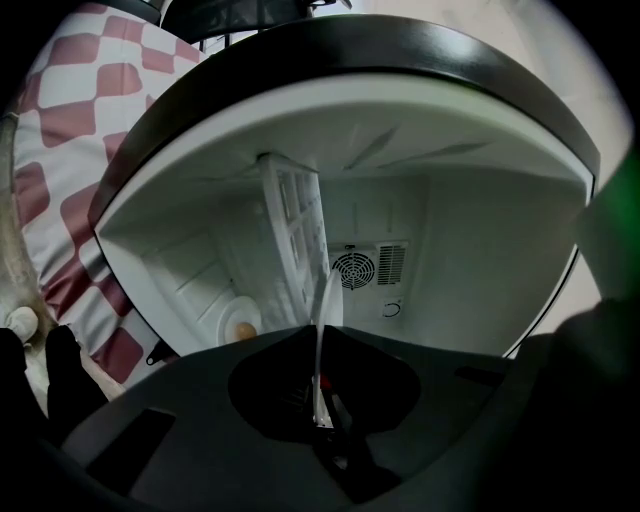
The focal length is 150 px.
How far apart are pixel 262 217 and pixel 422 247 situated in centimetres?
28.7

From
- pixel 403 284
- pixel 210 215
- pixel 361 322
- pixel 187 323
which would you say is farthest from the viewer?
pixel 361 322

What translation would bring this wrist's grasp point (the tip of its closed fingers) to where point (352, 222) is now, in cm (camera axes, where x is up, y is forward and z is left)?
(10.6, 12.9, -4.6)

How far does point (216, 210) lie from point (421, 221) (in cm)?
36.2

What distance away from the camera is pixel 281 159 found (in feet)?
0.251

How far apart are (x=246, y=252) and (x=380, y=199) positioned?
26.3 centimetres

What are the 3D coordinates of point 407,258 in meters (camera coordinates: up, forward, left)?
(-0.007, 0.257, -0.163)

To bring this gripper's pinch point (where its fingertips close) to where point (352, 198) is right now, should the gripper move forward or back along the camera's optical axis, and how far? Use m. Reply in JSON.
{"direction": "forward", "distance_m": 0.112}

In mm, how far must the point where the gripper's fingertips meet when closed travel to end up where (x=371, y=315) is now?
268

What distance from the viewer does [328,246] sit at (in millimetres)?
262

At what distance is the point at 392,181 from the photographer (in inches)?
7.95

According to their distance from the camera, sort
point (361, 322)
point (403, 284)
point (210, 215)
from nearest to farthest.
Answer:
point (210, 215)
point (403, 284)
point (361, 322)

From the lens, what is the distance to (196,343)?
18.5 centimetres

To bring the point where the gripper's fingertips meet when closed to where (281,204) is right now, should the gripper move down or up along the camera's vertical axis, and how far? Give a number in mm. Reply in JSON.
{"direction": "up", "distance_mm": 81}

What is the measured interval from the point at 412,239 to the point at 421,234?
0.018 meters

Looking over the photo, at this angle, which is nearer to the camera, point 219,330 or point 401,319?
point 219,330

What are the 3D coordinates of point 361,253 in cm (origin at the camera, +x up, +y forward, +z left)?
(0.2, 25.8, -7.3)

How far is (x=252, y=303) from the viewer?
1.079ft

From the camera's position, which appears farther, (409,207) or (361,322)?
(361,322)

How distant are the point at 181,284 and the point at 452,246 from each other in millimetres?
389

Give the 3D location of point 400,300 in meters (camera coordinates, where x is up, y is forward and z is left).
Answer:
(-0.102, 0.304, -0.180)

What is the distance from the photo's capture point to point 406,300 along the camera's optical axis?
301 millimetres

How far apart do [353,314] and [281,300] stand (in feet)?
0.568

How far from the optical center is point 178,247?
6.82 inches

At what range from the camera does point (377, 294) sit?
30.3 cm

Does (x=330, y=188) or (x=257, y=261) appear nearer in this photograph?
(x=330, y=188)

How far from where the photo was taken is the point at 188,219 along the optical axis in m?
0.189
